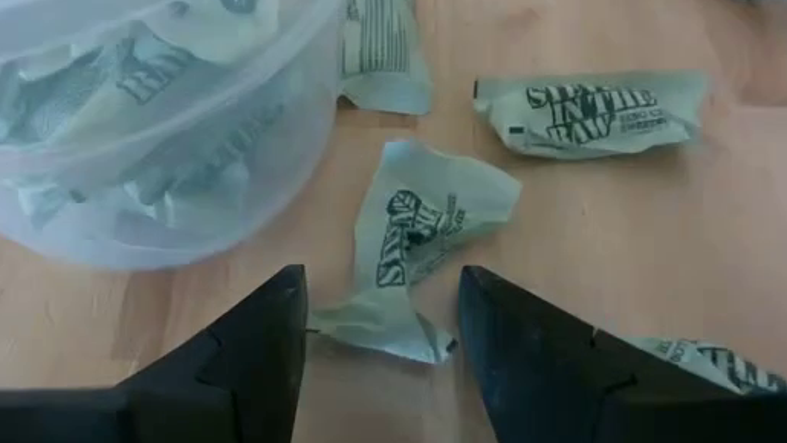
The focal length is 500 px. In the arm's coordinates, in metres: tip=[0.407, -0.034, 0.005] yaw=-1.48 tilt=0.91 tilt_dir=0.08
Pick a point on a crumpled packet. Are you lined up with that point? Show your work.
Crumpled packet: pixel (416, 234)
Spot straight below the gripper: (386, 288)
Error right in the image ≈ 0.007 m
Error up in the image ≈ 0.011 m
Image right, in the arm's axes = (cos(yaw), sin(yaw)) = (cos(-1.48), sin(-1.48)) = (0.091, -0.996)
Image up, in the arm's axes = (-sin(yaw), cos(yaw)) = (0.996, 0.091)
Move = error right * image right + error up * image up = 0.007 * (0.091, -0.996) + 0.011 * (0.996, 0.091) = (0.012, -0.006) m
Goal = tip + move = (0.407, -0.034) + (0.012, -0.006) = (0.419, -0.040) m
Distance to move = sqrt(0.012^2 + (-0.006)^2) = 0.013 m
Lined up (within 0.02 m)? 0.013 < 0.02, so yes
